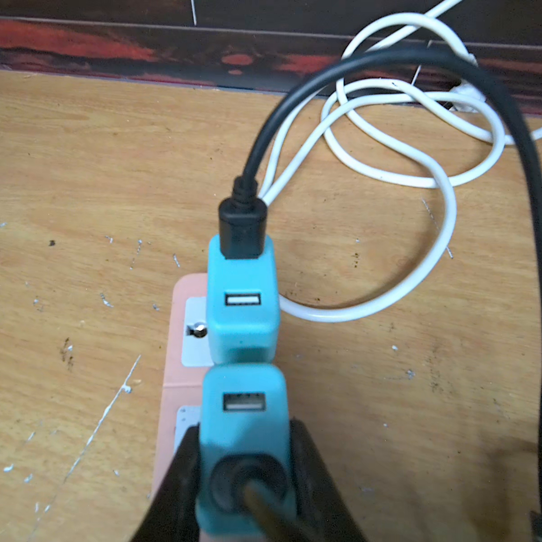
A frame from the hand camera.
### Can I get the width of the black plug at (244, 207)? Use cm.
around 1.5 centimetres

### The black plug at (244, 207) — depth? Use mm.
around 98 millimetres

